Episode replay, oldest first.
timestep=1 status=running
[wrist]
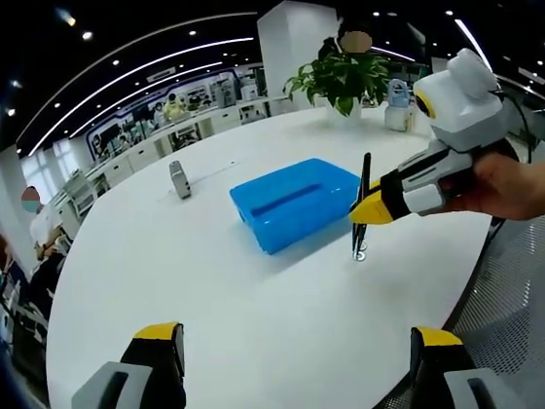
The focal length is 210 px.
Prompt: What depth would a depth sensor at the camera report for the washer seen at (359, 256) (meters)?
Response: 0.225

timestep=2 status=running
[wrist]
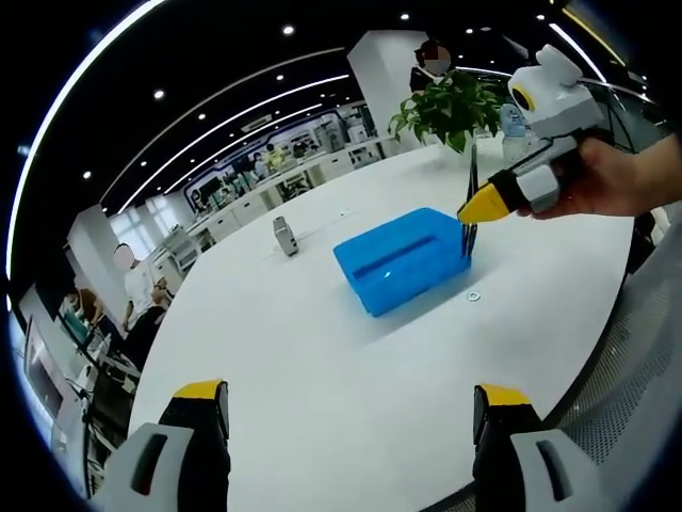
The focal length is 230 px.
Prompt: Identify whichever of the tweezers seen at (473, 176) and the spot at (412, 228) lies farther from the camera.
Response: spot at (412, 228)

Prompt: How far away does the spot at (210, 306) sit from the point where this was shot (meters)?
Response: 0.462

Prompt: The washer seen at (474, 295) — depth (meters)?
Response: 0.236

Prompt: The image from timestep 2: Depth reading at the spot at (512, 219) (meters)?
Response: 0.318

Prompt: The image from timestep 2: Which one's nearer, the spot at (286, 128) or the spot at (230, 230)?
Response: spot at (230, 230)

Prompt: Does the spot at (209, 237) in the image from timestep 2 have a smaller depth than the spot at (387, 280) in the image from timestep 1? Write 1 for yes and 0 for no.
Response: 0

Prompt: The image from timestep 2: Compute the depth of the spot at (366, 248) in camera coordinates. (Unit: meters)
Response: 0.338

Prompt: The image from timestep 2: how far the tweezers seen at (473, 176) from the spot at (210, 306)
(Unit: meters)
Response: 0.566

